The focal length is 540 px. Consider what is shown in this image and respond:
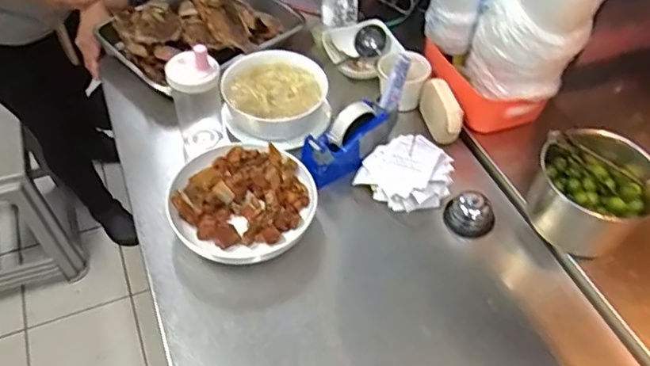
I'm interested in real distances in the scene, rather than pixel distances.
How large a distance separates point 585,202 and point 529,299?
176mm

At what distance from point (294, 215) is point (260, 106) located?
0.222 metres

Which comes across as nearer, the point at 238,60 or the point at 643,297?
the point at 643,297

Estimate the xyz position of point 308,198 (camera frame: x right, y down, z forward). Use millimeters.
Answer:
(-26, 24, 857)

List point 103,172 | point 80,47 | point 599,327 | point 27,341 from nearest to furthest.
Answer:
point 599,327, point 80,47, point 27,341, point 103,172

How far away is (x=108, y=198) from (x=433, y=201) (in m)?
1.445

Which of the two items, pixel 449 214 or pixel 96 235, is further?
pixel 96 235

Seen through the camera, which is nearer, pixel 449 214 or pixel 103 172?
pixel 449 214

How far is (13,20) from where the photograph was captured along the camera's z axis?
1138mm

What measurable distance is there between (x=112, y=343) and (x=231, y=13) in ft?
3.477

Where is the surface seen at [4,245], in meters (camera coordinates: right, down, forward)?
(-1.041, 0.205, 1.765)

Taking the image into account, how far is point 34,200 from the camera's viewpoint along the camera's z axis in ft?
5.900

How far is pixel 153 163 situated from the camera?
38.34 inches

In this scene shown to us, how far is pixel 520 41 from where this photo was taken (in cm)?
84.7

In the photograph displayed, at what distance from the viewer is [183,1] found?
1148mm

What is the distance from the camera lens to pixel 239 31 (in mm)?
1090

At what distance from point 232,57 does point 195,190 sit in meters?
0.335

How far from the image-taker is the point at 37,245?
1773 millimetres

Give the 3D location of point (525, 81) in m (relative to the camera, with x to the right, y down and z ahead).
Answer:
(0.337, -0.171, 0.912)

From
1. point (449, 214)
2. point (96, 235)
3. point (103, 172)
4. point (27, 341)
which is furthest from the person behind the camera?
point (103, 172)

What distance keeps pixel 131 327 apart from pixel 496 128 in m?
1.230

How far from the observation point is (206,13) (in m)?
1.101

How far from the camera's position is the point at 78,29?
3.746ft
